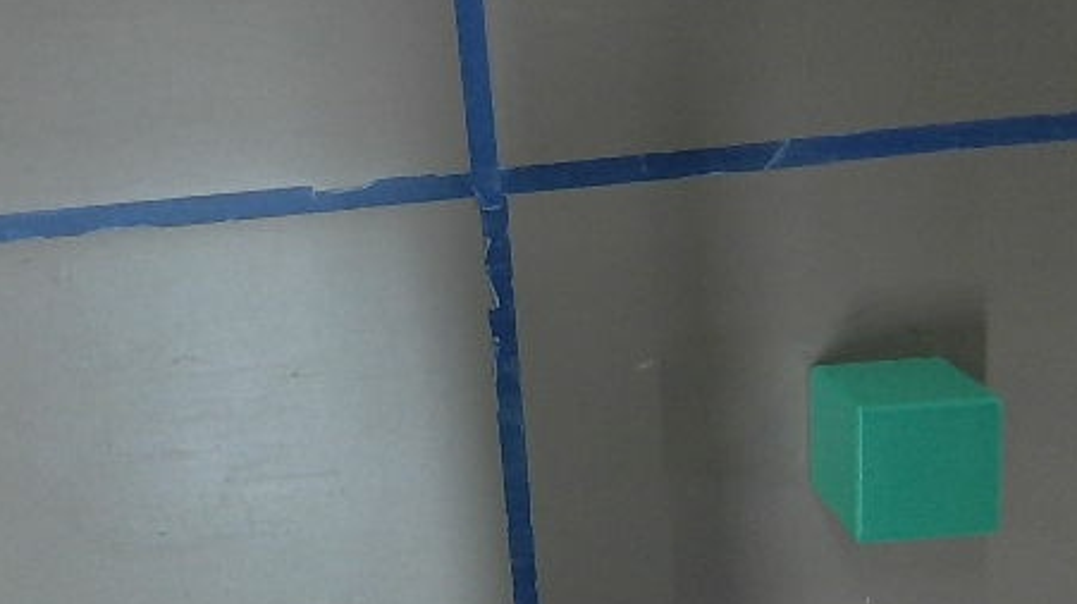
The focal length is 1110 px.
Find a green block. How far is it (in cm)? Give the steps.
Pixel: (903, 428)
Opposite edges: (813, 450), (1001, 450)
Size in pixels = 1001 - 813 = 188 px
Physical size: about 6.3 cm
Depth = focal length * physical size / size in pixels = 1110 * 6.3 / 188 = 37.2 cm
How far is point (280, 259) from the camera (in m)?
0.40
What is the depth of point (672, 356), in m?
0.41
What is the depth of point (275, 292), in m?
0.40
